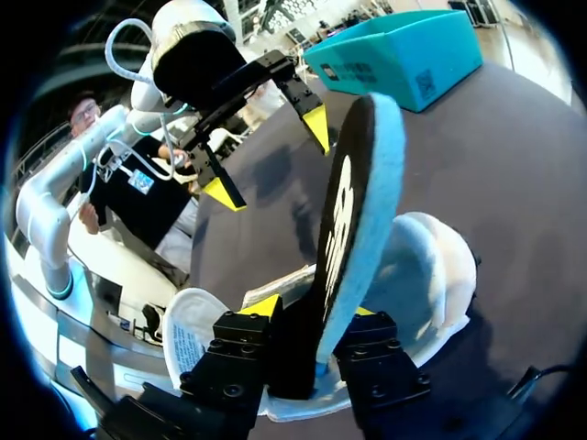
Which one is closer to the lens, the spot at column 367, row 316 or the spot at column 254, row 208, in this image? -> I'd say the spot at column 367, row 316.
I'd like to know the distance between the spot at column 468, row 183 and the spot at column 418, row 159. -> 7.3 cm
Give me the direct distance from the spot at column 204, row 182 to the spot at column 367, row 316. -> Somewhere around 15.9 cm.
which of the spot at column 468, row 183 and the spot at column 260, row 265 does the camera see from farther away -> The spot at column 260, row 265 is the farther one.
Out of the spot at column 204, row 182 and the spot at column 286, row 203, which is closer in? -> The spot at column 204, row 182 is closer.
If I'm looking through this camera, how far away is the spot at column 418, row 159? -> Looks like 20.5 cm.
